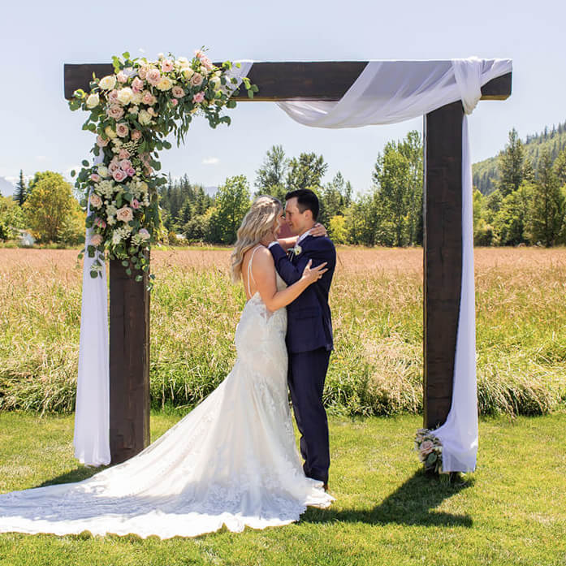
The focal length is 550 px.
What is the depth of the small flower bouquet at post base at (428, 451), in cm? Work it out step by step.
Endpoints: (424, 428), (435, 473)
Real span ≈ 31.6 cm
Span in the image = √((435 - 424)² + (473 - 428)²) = 46 px
Depth = focal length × real span / span in the image = 550 × 31.6 / 46 = 377.8 cm
